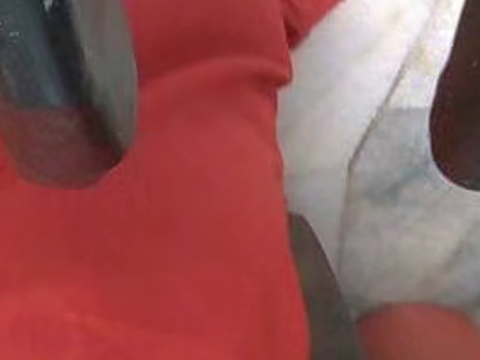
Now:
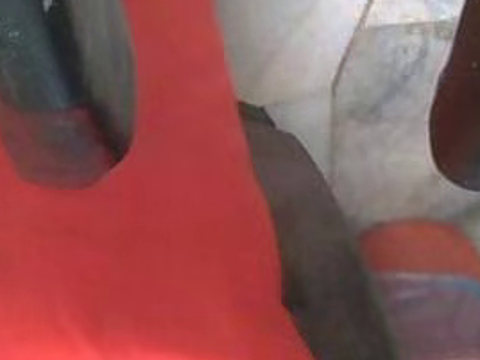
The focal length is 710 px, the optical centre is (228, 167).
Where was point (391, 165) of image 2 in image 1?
[403, 248]
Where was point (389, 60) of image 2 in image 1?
[411, 143]
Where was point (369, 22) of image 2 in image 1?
[394, 103]
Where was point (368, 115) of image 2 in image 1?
[384, 196]
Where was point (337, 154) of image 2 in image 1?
[347, 232]
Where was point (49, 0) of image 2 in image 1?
on the gripper
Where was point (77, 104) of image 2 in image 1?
on the gripper
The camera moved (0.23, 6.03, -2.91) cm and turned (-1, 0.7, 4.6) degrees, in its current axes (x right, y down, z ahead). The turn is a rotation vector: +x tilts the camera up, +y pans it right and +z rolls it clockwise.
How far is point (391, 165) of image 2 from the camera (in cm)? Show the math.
Match in image 1: (403, 248)
Lens distortion: small
Corrected for the turn = (403, 248) rotated by (1, -0.7, -4.6) degrees = (399, 221)
Parallax in y = 221 - 165 = 56 px
Pixels from centre = 221 - 167 = 54 px
Depth = (focal length * move down - pixels from centre * move ahead) / parallax = (710 * 6.03 - 54 * (-2.91)) / 56 = (4281.3 - (-157.14)) / 56 = 4438.44 / 56 = 79.3 cm
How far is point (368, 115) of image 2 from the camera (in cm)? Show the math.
Match in image 1: (384, 196)
Lens distortion: small
Corrected for the turn = (384, 196) rotated by (1, -0.7, -4.6) degrees = (376, 171)
Parallax in y = 171 - 115 = 56 px
Pixels from centre = 171 - 167 = 4 px
Depth = (focal length * move down - pixels from centre * move ahead) / parallax = (710 * 6.03 - 4 * (-2.91)) / 56 = (4281.3 - (-11.64)) / 56 = 4292.94 / 56 = 76.7 cm
